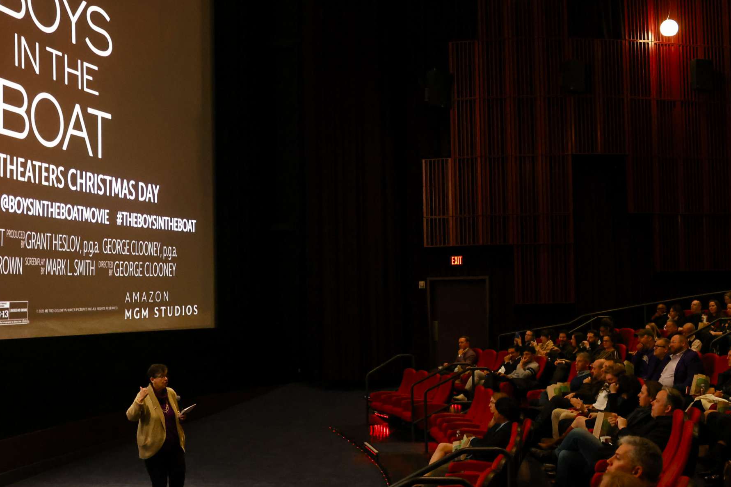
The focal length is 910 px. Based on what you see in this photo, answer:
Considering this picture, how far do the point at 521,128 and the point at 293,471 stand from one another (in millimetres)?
8441

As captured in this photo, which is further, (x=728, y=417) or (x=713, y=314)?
(x=713, y=314)

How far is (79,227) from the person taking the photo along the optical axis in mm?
8681

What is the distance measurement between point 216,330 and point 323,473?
4344 mm

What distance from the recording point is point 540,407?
8659 mm

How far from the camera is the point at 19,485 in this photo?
321 inches

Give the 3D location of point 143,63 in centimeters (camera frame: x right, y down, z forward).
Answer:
(-240, -196, 1019)

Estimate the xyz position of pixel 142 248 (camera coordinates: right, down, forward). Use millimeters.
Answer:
(-2401, 63, 10062)

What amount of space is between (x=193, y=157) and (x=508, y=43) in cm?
627

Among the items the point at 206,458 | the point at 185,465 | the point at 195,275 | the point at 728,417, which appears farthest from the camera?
the point at 195,275

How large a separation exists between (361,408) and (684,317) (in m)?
5.00

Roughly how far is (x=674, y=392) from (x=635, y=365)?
3.53 metres

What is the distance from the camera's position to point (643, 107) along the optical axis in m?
15.1

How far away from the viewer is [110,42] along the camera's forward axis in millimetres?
9412

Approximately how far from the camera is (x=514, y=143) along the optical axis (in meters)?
15.1

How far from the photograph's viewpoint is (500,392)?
342 inches

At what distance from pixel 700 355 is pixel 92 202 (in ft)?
20.4

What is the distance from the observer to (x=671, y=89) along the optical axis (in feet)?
49.9

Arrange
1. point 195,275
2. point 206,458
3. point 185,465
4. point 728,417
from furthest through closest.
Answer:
point 195,275 → point 206,458 → point 185,465 → point 728,417

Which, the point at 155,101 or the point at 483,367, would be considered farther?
the point at 483,367

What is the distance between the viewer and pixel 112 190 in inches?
366

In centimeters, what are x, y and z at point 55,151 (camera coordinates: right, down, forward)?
(-273, -80, 830)

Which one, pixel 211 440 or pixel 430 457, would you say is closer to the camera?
pixel 430 457
